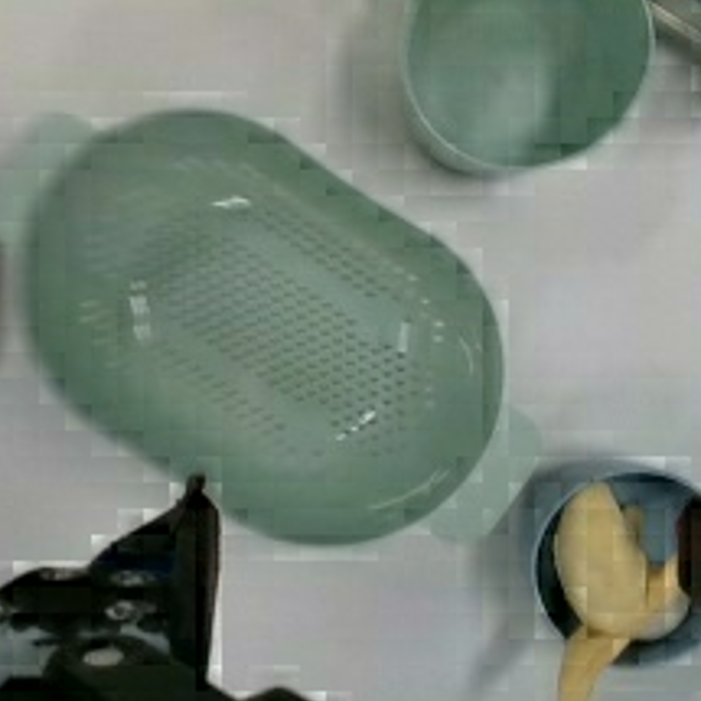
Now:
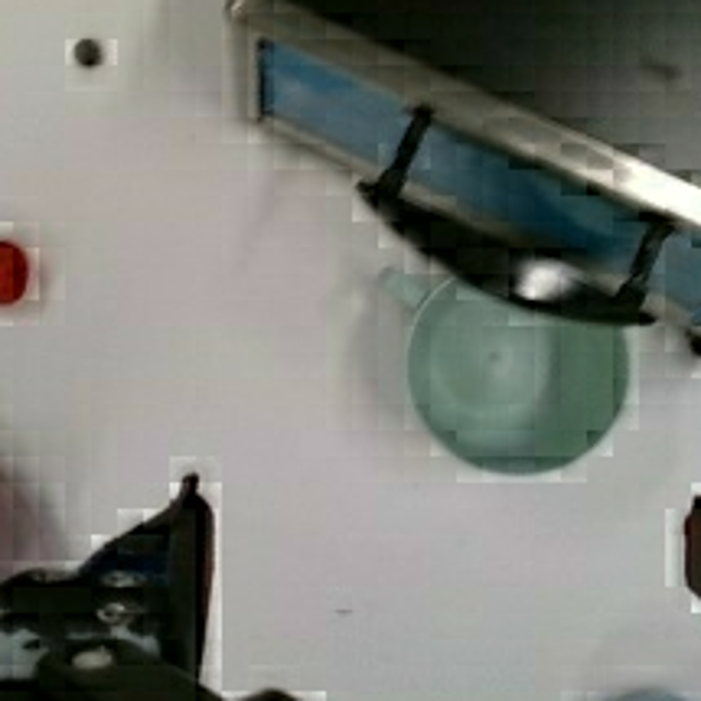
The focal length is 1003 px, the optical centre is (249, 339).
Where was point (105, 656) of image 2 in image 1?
on the gripper
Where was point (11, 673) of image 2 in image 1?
on the gripper
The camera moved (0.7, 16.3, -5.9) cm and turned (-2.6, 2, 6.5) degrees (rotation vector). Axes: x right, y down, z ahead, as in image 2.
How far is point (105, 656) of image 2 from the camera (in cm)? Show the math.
In image 1: it moves with the camera, so can't triangulate
Depth by eye ≈ 10.2 cm
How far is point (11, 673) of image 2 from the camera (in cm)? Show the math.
In image 1: it moves with the camera, so can't triangulate
Depth by eye ≈ 10.5 cm
